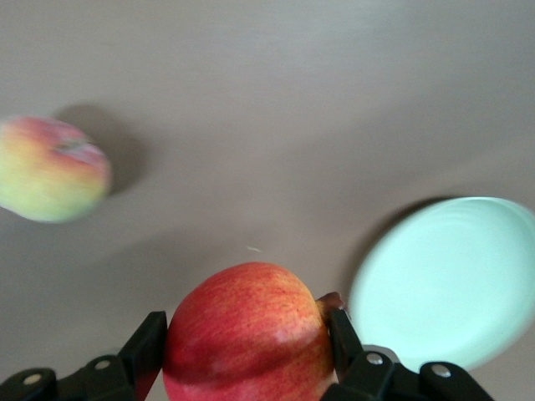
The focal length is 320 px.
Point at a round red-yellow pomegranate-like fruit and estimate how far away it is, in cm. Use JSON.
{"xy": [248, 334], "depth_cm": 12.5}
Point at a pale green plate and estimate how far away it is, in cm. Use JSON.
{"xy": [446, 281], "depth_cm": 36.1}
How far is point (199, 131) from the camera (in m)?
0.278
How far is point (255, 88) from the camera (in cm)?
27.3
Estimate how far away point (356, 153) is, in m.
0.305
